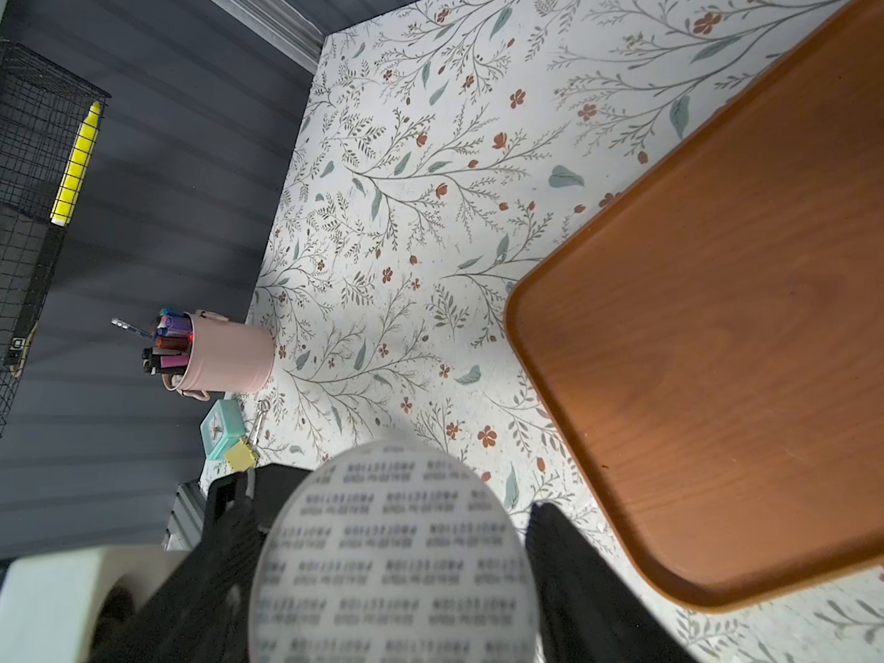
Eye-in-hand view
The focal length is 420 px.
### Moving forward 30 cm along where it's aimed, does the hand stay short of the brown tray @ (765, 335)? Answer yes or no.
no

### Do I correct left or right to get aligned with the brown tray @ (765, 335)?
Right.

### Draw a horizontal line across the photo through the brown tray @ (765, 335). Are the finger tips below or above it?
Below.

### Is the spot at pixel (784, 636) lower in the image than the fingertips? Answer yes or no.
Yes.

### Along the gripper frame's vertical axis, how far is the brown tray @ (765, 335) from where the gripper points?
4.3 cm down.

